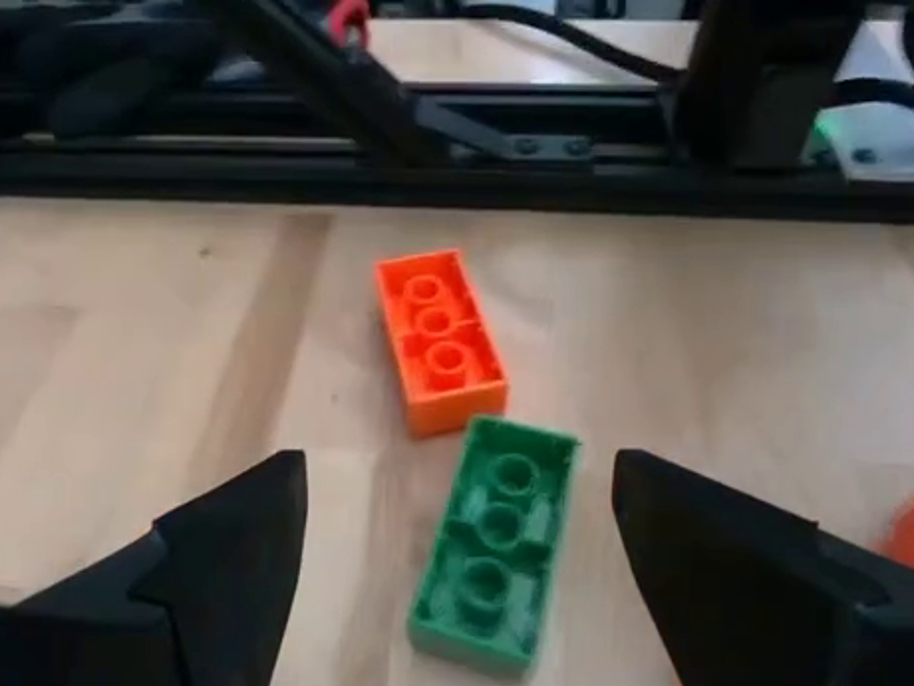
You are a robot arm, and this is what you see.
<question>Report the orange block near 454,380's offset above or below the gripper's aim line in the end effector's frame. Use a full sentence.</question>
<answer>The up/down move of the end effector in its own frame that lines it up with the orange block near 454,380 is 2.1 cm down.</answer>
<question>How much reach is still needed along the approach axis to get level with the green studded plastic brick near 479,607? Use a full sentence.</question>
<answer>The green studded plastic brick near 479,607 lies ahead of the gripper tips, along the gripper axis, by 3.3 cm.</answer>
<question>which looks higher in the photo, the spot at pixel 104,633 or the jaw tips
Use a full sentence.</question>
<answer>In the photo, the jaw tips appear higher than the spot at pixel 104,633.</answer>
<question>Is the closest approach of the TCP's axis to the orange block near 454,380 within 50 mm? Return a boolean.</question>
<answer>true</answer>
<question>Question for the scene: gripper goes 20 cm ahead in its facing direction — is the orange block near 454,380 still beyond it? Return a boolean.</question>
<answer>false</answer>
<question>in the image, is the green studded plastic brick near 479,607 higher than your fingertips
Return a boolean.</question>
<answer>False.</answer>
